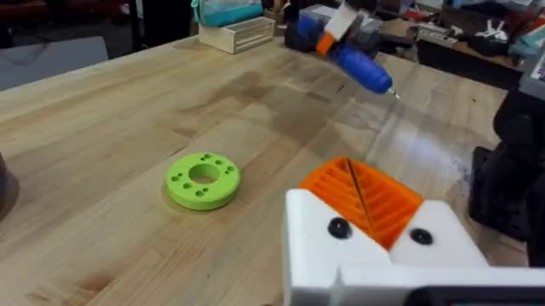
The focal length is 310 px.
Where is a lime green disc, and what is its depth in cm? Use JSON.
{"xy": [203, 175], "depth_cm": 39.9}
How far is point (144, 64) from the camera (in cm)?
65.1
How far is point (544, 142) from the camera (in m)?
0.37
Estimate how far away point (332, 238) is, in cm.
10.9
